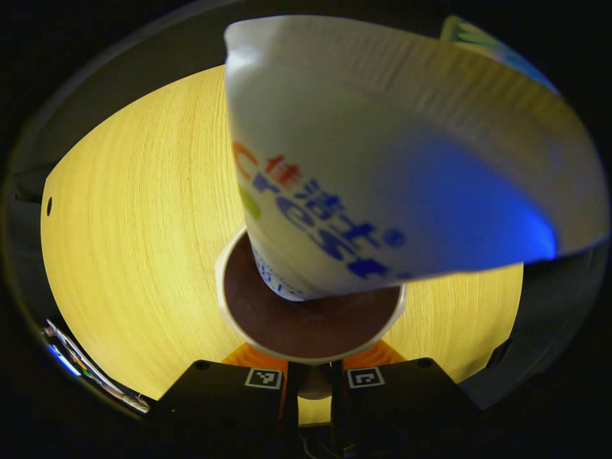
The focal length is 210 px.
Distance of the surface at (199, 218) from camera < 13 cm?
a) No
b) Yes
a)
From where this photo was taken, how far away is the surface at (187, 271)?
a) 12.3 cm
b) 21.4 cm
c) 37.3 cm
b)
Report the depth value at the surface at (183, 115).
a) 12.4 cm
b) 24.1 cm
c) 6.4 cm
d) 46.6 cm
b)
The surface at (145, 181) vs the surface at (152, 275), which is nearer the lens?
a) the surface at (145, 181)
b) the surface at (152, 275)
b)
